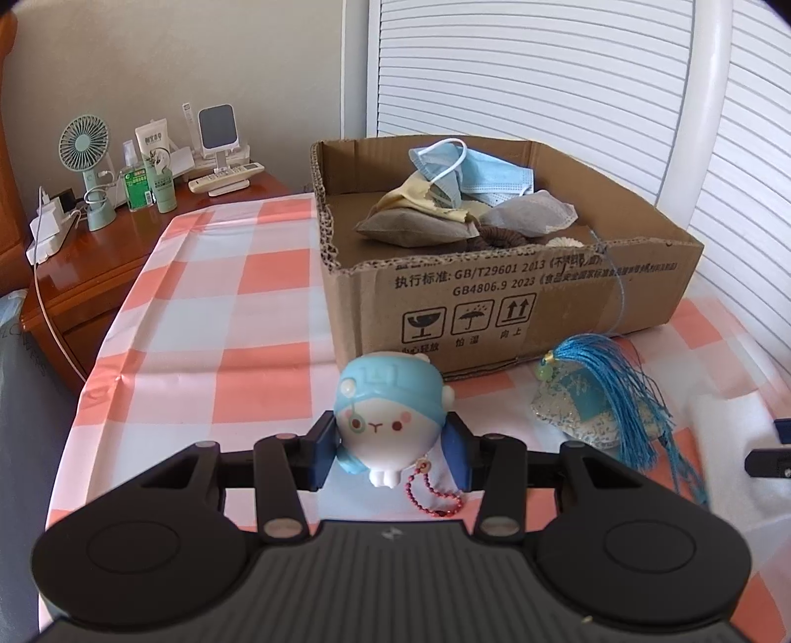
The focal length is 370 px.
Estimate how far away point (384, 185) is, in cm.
36.3
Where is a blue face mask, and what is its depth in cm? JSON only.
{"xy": [476, 181], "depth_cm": 34.4}
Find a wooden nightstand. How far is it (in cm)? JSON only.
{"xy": [86, 282], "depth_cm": 36.5}
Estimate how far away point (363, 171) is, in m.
0.35
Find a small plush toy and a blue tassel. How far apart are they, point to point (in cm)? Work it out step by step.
Small plush toy: pixel (394, 402), depth ~ 12.8 cm
Blue tassel: pixel (627, 387), depth ~ 15.5 cm
Offset in the image plane ~ 11.7 cm
Depth offset = 15.5 - 12.8 = 2.7 cm
Distance = sqrt(offset in the image plane**2 + depth offset**2) = sqrt(11.7**2 + 2.7**2) = 12.0 cm
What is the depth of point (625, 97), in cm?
34.7
